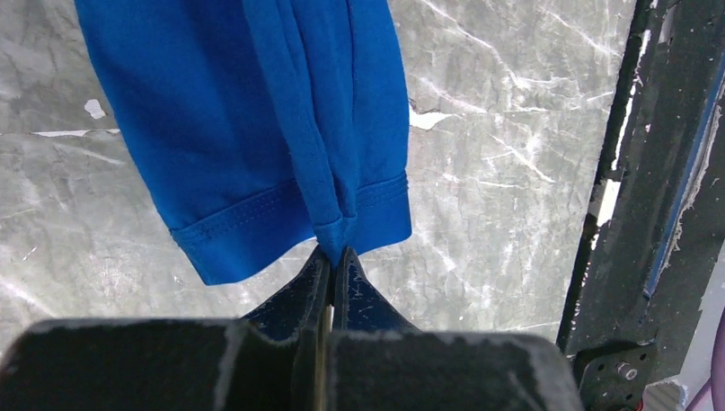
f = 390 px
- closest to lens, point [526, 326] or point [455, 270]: point [455, 270]
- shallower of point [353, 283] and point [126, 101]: point [353, 283]
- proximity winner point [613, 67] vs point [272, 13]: point [272, 13]
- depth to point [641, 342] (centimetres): 30
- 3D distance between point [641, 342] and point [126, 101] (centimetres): 37
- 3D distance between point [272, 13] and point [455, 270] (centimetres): 17
